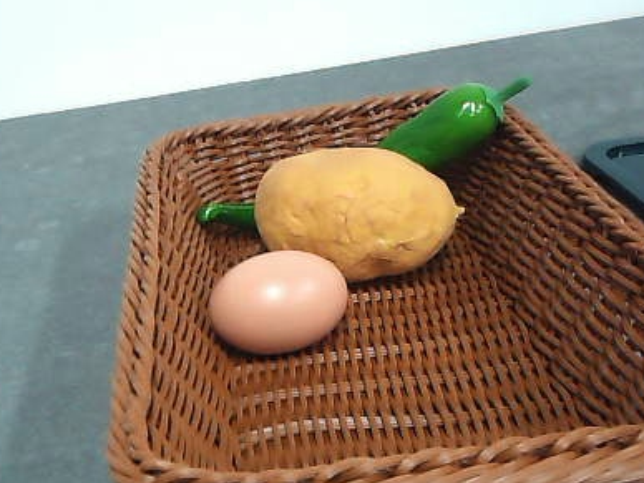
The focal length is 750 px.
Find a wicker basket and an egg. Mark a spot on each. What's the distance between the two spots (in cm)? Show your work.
Wicker basket: at (530, 384), depth ≈ 29.8 cm
Egg: at (278, 301), depth ≈ 31.0 cm
Difference in the image plane ≈ 10.4 cm
Depth difference = 31.0 − 29.8 = 1.2 cm
Straight-line distance = √(difference in the image plane² + depth difference²) = √(10.4² + 1.2²) = 10.5 cm
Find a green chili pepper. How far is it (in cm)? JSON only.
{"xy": [467, 113], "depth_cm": 37.5}
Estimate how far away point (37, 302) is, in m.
0.42
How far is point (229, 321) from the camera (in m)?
0.31
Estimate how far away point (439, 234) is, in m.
0.34
